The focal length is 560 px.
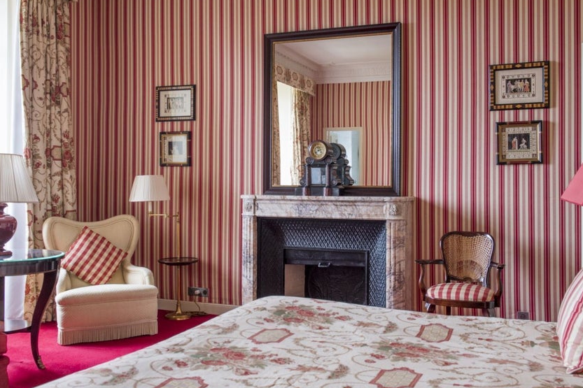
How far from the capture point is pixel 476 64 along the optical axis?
4.42m

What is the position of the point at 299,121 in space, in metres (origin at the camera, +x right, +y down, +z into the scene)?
(0.07, -0.64, 4.89)

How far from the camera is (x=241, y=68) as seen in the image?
514 centimetres

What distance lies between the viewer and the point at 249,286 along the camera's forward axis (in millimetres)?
4882

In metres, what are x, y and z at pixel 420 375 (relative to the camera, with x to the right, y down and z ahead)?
(0.36, 0.51, 1.56)

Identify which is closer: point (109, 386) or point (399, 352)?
point (109, 386)

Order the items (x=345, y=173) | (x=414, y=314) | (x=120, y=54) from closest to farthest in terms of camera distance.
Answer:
1. (x=414, y=314)
2. (x=345, y=173)
3. (x=120, y=54)

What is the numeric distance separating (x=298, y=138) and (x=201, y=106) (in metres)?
1.07

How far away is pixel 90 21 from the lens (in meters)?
5.56

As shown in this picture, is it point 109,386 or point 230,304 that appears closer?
point 109,386

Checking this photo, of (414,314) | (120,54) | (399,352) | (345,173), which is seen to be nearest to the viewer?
(399,352)

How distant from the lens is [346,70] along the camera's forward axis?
473 cm

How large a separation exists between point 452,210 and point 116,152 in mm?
3334

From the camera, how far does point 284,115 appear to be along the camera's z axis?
4.96 meters

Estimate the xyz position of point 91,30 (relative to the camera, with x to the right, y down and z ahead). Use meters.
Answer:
(-2.01, -1.64, 5.57)

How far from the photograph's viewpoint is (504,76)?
432 centimetres

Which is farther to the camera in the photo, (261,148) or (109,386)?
(261,148)

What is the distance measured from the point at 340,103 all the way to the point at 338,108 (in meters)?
0.04

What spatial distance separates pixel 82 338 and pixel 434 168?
3022mm

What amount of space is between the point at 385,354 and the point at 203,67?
161 inches

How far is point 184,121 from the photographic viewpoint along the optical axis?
5.37 m

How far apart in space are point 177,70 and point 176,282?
2.06m

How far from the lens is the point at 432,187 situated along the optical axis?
454cm
